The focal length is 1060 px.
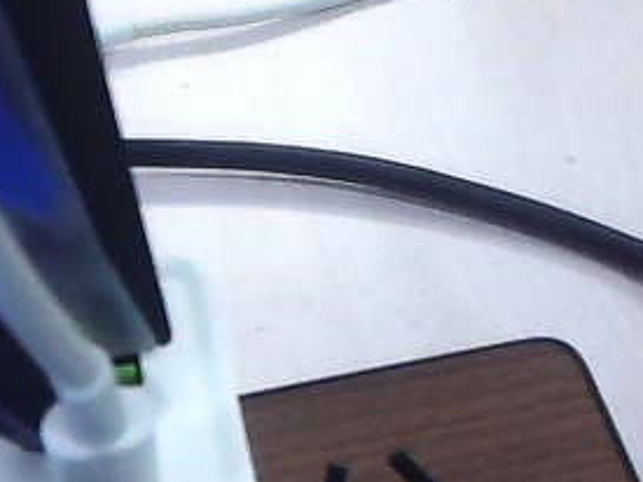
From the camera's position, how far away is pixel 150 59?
11.19 inches

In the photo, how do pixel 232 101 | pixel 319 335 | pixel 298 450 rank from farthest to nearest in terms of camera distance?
pixel 232 101 > pixel 319 335 > pixel 298 450

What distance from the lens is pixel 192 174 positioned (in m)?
0.27

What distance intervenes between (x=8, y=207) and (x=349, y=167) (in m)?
0.16

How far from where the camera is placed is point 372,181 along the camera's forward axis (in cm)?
26.0

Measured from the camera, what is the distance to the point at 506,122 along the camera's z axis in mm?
273

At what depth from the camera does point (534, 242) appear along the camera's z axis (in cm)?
25.5

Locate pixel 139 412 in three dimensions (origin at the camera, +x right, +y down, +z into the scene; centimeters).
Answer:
(-1.8, 1.7, 10.5)

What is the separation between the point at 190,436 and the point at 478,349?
0.316 feet

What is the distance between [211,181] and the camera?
0.863 ft

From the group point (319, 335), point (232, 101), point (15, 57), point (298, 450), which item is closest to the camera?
point (15, 57)

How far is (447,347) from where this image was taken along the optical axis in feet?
0.79

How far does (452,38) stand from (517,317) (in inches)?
3.27

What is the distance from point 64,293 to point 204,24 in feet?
0.62

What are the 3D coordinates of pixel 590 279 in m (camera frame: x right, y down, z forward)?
(0.059, 0.008, 0.250)

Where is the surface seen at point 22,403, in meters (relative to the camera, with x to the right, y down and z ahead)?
(-0.028, 0.015, 0.098)

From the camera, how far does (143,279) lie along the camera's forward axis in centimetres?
11.1

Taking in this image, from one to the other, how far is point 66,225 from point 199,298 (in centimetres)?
2.7

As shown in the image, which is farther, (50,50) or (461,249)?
(461,249)

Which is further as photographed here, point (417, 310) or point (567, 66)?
point (567, 66)

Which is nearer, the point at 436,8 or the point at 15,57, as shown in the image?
the point at 15,57

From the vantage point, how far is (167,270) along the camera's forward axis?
0.13m

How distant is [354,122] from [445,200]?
0.03m
